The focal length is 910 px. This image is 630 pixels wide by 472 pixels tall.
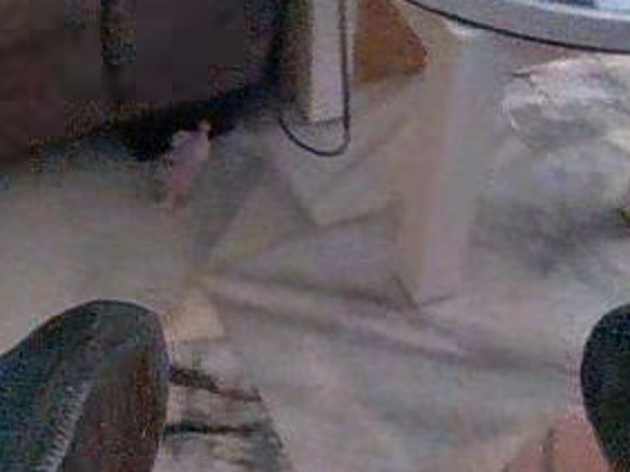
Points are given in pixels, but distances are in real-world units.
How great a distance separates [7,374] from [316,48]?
92.4 centimetres

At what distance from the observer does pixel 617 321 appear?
9.8cm

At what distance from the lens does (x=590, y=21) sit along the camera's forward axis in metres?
0.612

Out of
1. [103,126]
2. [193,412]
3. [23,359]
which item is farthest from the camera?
[103,126]

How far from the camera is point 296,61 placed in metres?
1.022

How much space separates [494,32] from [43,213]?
0.545 m

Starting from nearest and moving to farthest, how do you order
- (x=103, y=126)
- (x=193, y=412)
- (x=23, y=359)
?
1. (x=23, y=359)
2. (x=193, y=412)
3. (x=103, y=126)

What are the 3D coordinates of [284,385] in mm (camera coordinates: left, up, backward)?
(29, -144, -854)

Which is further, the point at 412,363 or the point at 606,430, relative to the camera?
the point at 412,363

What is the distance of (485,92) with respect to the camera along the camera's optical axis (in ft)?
2.322

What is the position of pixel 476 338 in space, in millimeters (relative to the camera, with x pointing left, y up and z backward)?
(-162, -104, -894)

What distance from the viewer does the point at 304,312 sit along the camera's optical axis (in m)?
0.904

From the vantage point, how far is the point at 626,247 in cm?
97.3

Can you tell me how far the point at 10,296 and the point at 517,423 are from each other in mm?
513

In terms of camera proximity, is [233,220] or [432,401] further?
[233,220]

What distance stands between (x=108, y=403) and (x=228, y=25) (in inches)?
34.35

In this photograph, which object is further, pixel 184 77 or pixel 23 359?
pixel 184 77

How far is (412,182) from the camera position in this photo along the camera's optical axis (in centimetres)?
82.7

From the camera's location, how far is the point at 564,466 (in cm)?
63.1

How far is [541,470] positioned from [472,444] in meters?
0.179

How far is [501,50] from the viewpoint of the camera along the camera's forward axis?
665mm

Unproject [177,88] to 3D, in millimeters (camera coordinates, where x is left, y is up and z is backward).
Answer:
(143, 153, -946)

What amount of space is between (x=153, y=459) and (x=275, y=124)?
0.986 meters
